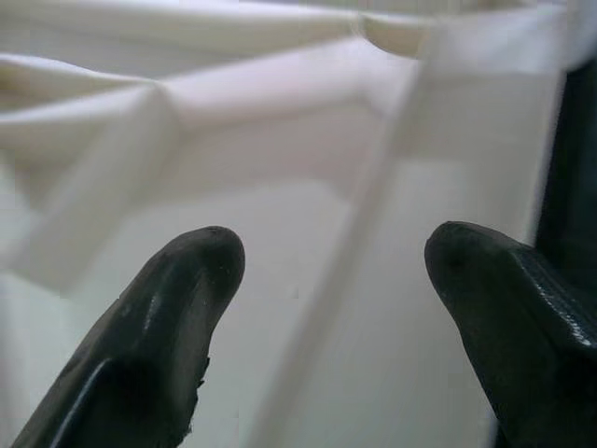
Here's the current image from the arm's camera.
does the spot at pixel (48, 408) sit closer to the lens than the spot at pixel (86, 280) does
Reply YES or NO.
YES.
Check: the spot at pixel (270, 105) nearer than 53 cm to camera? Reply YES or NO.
YES.
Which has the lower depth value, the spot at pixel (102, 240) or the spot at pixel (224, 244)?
spot at pixel (224, 244)
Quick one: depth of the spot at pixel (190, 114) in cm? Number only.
25.7
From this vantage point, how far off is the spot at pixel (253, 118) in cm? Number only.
24.2
